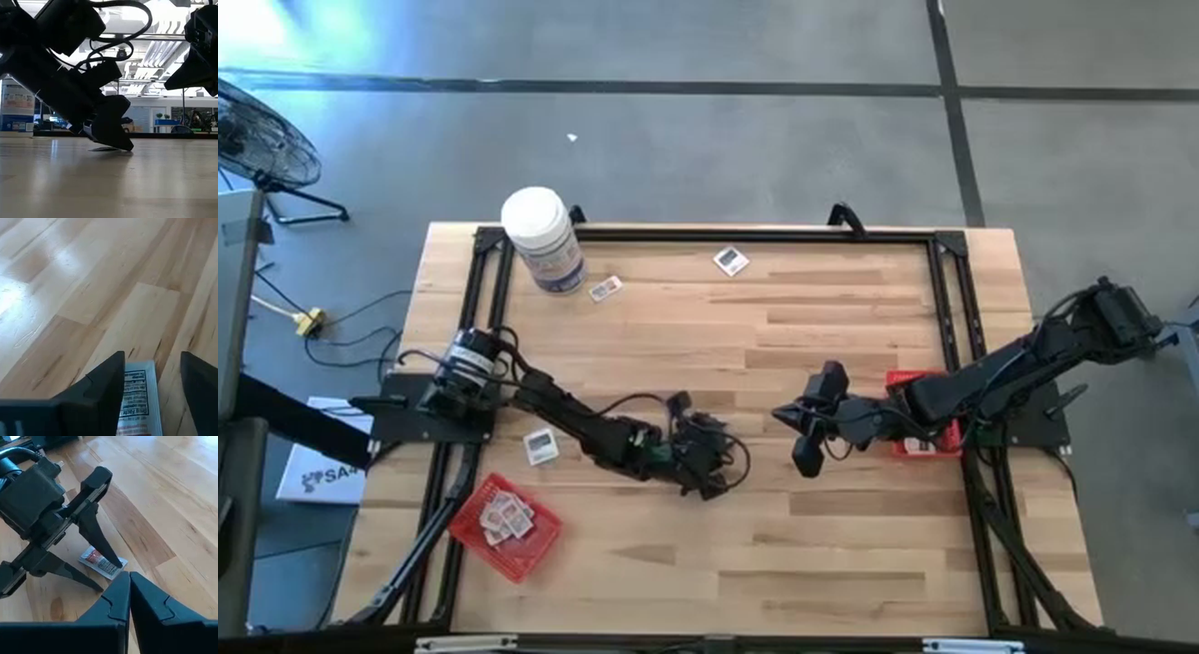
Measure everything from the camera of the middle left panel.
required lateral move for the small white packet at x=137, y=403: left
